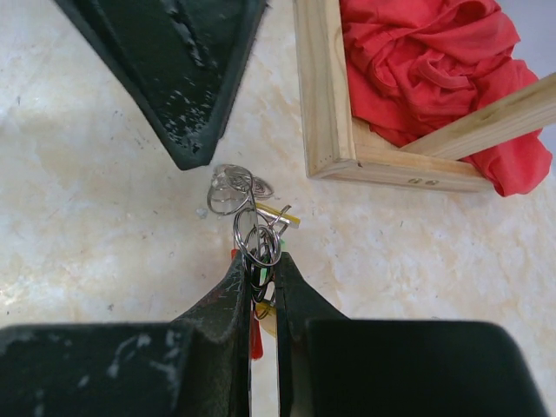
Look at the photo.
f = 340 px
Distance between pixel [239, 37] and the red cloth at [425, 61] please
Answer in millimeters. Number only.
257
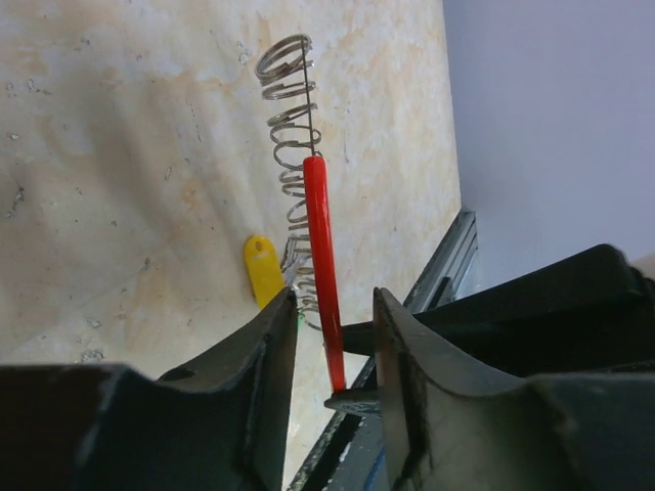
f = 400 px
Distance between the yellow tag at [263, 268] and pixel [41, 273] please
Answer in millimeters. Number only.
112
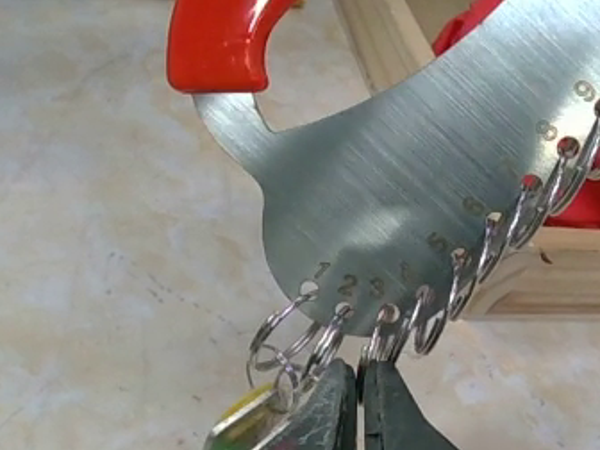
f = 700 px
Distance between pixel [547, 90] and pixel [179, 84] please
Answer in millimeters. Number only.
72
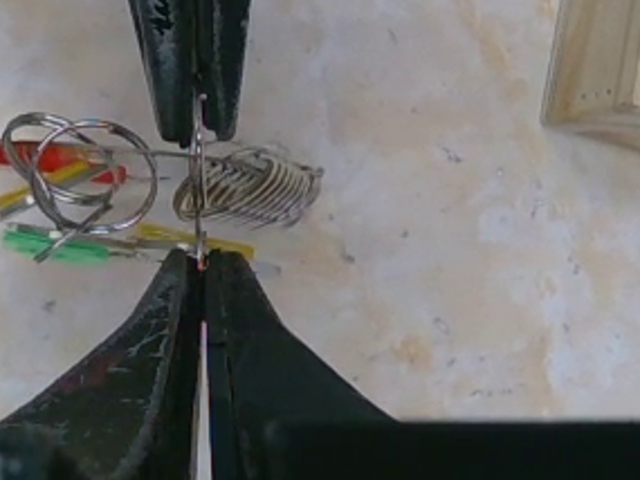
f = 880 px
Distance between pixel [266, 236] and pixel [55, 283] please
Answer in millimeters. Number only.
71
